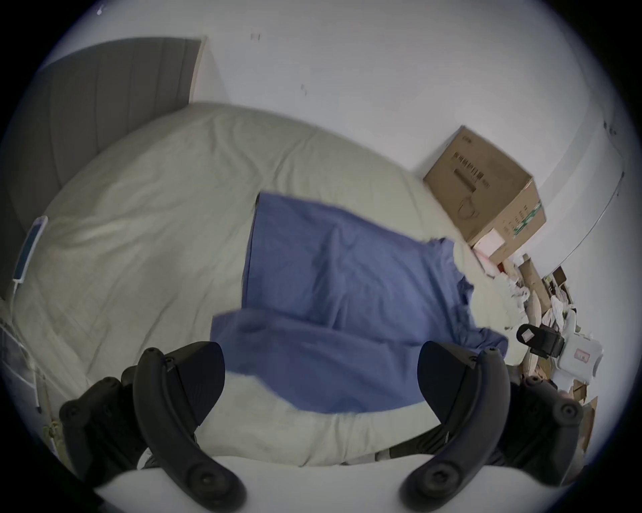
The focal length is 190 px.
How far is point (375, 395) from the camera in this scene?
20.3 cm

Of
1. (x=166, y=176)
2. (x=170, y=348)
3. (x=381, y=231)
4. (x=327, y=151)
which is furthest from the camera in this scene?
(x=327, y=151)

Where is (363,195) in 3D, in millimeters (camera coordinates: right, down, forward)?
(124, -182, 529)

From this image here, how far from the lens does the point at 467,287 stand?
1.475ft

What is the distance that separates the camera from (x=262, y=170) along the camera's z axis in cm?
40.6

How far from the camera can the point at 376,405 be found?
0.642 ft

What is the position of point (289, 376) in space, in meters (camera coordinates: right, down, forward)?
(-0.036, 0.135, 0.186)

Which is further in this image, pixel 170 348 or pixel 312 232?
pixel 312 232

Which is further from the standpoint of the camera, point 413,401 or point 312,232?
point 312,232

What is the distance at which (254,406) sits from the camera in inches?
6.08

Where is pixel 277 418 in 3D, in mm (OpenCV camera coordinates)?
(-48, 175, 154)

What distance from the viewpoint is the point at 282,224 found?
0.32m

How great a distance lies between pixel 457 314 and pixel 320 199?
1.432 feet

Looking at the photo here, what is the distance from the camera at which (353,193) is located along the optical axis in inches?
19.86

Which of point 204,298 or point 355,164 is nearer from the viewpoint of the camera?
point 204,298

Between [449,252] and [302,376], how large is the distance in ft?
1.96

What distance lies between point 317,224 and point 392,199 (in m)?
0.38

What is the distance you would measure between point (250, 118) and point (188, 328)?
82.1 centimetres

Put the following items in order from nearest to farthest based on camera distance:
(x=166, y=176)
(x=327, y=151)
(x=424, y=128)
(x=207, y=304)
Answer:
(x=207, y=304)
(x=166, y=176)
(x=327, y=151)
(x=424, y=128)

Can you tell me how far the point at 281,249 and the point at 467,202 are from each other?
101.1 cm

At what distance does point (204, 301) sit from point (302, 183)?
338 mm

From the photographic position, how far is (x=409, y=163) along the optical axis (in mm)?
1053

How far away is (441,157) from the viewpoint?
980mm
